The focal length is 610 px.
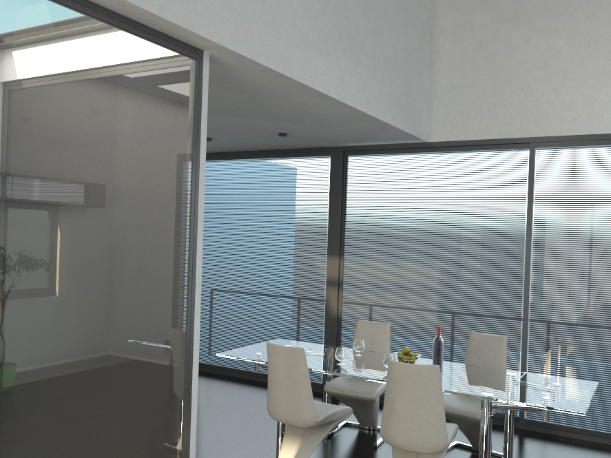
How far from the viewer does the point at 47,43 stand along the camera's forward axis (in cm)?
251

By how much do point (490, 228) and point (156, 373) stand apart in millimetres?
3795

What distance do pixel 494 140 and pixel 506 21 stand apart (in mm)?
1122

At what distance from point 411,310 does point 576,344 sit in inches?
61.2

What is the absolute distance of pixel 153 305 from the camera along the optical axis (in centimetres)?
307

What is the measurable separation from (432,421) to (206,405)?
2952 millimetres

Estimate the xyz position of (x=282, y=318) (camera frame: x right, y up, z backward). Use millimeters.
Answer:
(-260, -1023, -6955)

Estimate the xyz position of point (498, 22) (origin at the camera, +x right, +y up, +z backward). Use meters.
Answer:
(1.83, 1.96, -5.85)

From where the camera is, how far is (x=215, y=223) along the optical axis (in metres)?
7.46

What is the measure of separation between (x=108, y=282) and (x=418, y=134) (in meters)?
3.86

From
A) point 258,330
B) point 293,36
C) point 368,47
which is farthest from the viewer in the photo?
point 258,330

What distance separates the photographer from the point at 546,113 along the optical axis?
5.61 m

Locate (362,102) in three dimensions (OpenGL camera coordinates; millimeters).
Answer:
(446, 983, -4790)

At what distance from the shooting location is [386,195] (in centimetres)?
635

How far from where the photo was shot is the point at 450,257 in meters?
6.01

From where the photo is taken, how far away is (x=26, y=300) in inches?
96.2

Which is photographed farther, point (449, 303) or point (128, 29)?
point (449, 303)

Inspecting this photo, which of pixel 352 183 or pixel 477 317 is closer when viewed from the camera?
pixel 477 317

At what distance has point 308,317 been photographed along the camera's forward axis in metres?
6.80

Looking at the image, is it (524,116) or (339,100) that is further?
(524,116)

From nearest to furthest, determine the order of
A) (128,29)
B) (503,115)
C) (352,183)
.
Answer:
(128,29)
(503,115)
(352,183)

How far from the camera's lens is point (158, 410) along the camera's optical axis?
311cm

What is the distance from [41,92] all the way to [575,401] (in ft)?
11.3
